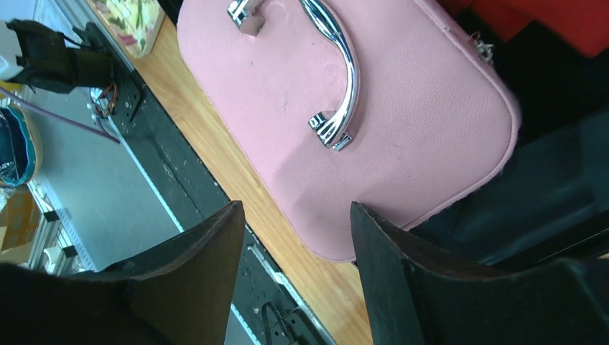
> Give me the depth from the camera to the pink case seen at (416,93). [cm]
roughly 12.3 centimeters
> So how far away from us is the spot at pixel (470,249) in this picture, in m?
roughly 0.205 meters
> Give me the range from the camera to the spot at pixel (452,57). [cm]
roughly 11.4 centimeters
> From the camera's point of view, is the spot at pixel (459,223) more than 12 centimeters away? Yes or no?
yes
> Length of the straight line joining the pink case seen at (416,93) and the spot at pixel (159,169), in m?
roughly 0.485 meters
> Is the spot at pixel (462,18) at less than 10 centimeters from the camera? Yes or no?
no
